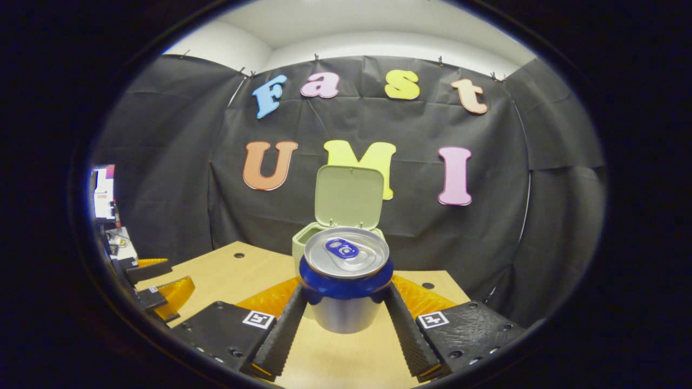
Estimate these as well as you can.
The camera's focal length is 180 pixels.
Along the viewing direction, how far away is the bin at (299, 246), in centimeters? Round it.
33 cm

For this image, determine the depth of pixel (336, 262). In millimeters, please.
97 mm

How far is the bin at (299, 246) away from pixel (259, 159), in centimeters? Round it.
73 cm

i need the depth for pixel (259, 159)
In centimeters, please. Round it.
83 cm

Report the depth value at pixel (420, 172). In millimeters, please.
727 mm

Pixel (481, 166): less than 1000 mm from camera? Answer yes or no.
yes

